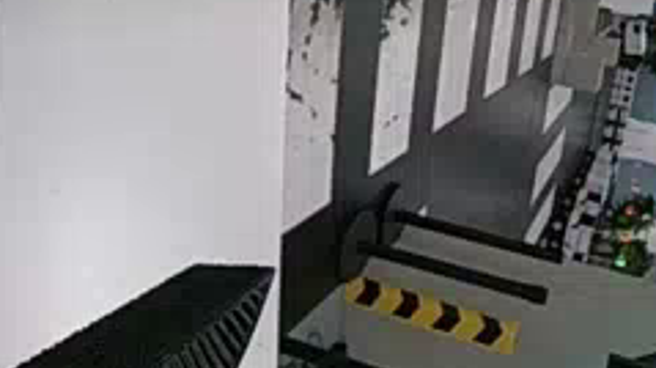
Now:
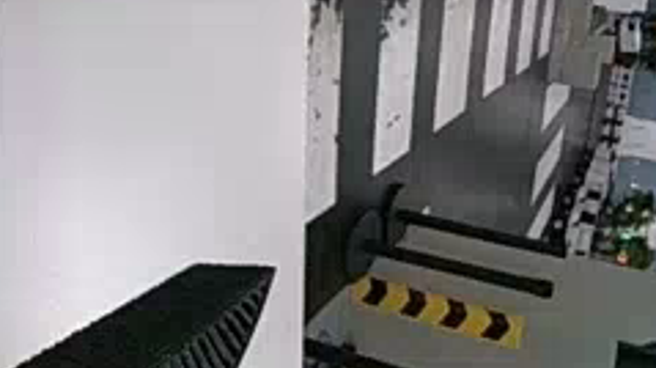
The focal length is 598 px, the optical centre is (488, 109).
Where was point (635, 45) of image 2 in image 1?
[640, 48]
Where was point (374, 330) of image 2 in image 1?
[366, 332]
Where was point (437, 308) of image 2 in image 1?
[430, 311]
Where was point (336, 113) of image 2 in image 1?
[333, 113]
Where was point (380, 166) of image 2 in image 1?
[377, 165]
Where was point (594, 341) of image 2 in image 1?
[586, 351]
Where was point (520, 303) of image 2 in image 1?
[513, 309]
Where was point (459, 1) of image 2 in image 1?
[462, 1]
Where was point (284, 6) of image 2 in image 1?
[260, 17]
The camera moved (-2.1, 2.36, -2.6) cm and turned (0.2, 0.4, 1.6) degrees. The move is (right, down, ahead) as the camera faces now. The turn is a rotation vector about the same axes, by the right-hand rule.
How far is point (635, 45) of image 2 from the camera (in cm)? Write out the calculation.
In image 1: (640, 48)
Lens distortion: small
Without the rotation = (640, 48) rotated by (-0.2, -0.4, -1.6) degrees = (634, 46)
Parallax in x = 634 - 635 = -1 px, too small to triangulate
Depth by eye ~ 1326.2 cm
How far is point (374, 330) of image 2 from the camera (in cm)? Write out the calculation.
In image 1: (366, 332)
Lens distortion: small
Without the rotation = (366, 332) rotated by (-0.2, -0.4, -1.6) degrees = (368, 338)
Parallax in y = 338 - 330 = 8 px, too small to triangulate
Depth by eye ~ 270.7 cm
